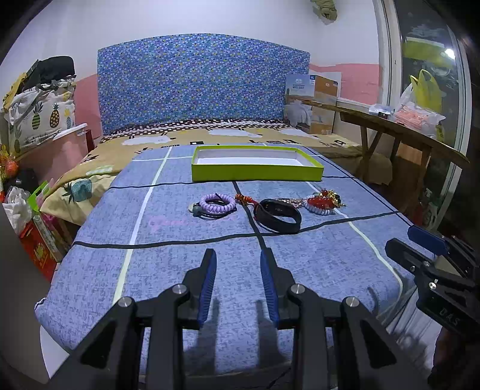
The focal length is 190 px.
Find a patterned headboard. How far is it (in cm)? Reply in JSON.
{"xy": [189, 76], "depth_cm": 120.1}
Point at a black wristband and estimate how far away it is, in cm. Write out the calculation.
Position in the image: (272, 205)
Edge pixels: (254, 206), (300, 224)
Size in pixels = sqrt((300 - 254)**2 + (224 - 206)**2) = 49 px
Physical size ~ 6.5 cm
Distance from the camera = focal length * physical size / size in pixels = 190 * 6.5 / 49 = 25.2 cm
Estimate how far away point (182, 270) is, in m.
0.17
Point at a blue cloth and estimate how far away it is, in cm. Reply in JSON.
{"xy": [330, 259], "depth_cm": 19.0}
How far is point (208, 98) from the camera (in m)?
1.36
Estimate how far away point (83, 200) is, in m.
0.51
